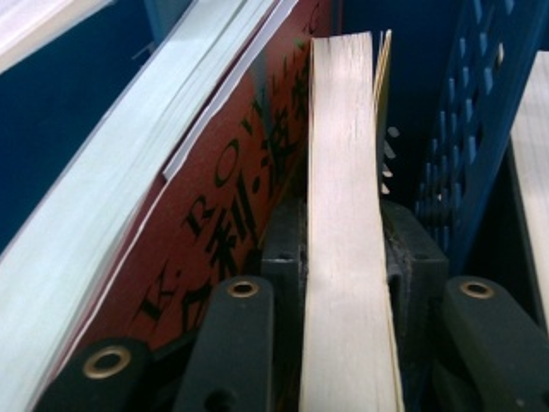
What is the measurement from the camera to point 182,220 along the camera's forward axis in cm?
7.1

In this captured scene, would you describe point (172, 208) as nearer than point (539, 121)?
Yes

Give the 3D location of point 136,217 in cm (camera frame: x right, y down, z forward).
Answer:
(-2.1, 0.2, 6.0)

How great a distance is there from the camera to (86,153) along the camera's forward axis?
0.07 meters

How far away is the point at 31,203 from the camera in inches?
4.32

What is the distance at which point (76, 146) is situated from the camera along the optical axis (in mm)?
118

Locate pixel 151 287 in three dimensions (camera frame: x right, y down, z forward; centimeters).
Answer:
(-2.1, 1.4, 6.5)

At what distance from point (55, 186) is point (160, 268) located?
0.074 ft

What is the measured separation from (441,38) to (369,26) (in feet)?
0.10

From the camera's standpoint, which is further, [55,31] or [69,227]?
[55,31]

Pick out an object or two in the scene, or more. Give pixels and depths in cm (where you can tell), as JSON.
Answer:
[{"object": "perforated blue divider", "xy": [465, 146]}, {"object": "red-covered book", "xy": [225, 189], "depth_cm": 8.4}]

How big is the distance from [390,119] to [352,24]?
0.188 feet

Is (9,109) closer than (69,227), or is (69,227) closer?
(69,227)

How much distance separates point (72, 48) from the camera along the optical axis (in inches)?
4.20

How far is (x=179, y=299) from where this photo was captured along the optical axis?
2.55 inches

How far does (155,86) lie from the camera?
79 mm

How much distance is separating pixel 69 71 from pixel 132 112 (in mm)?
48

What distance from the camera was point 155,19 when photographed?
3.45 inches
